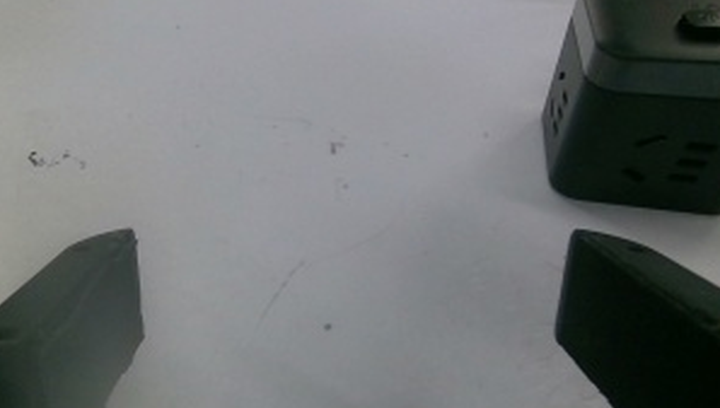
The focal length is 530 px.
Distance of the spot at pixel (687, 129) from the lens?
Around 170 millimeters
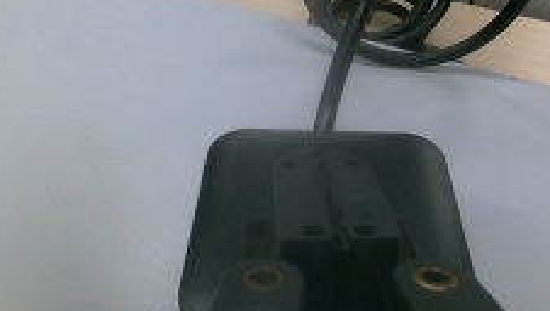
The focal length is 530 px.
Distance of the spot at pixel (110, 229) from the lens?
Around 186 millimeters
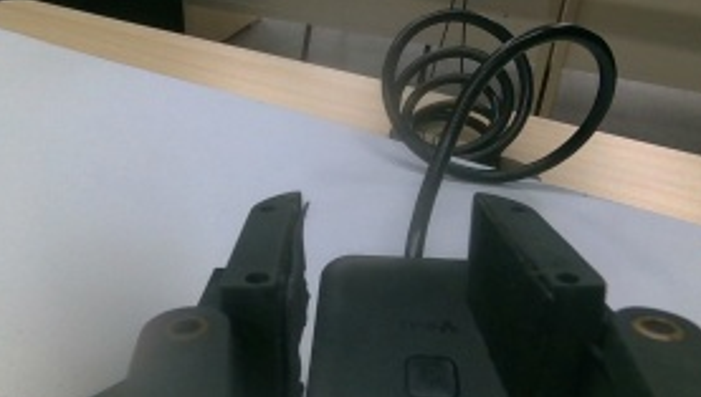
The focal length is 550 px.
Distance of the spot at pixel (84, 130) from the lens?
Around 322 millimeters
